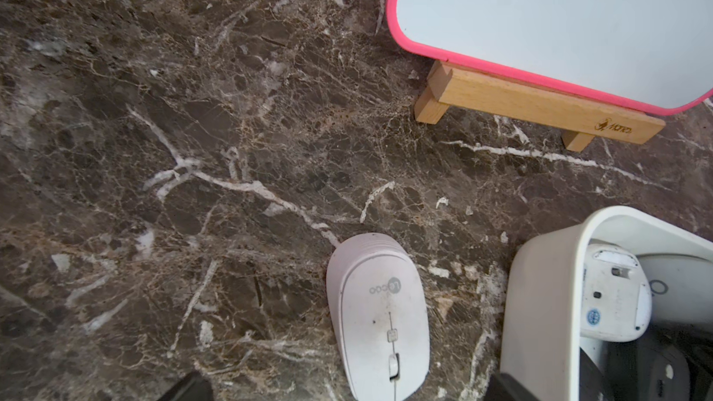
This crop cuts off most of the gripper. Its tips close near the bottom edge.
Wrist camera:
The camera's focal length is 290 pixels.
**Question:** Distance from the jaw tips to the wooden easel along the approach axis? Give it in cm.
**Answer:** ~15.4 centimeters

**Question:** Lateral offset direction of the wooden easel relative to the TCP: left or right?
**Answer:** right

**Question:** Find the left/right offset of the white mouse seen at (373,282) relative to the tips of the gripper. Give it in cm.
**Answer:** right 1.4 centimeters

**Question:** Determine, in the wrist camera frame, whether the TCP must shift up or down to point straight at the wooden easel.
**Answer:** up

